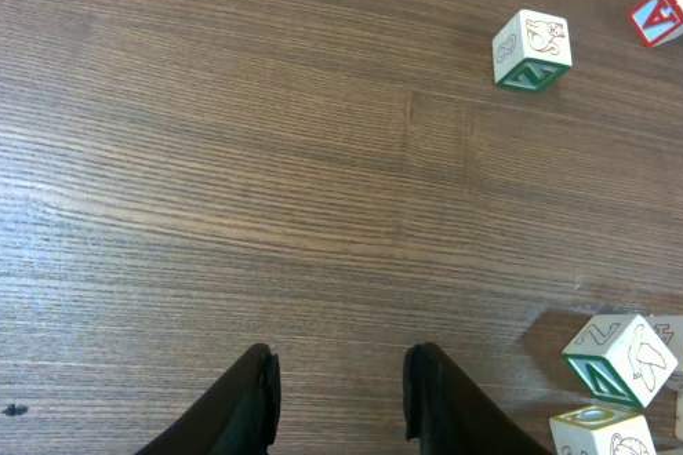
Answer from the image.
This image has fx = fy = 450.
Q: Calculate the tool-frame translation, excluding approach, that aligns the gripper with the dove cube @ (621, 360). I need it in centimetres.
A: Right: 12 centimetres, then down: 8 centimetres.
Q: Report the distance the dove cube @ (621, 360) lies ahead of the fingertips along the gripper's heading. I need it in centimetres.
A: 8 centimetres.
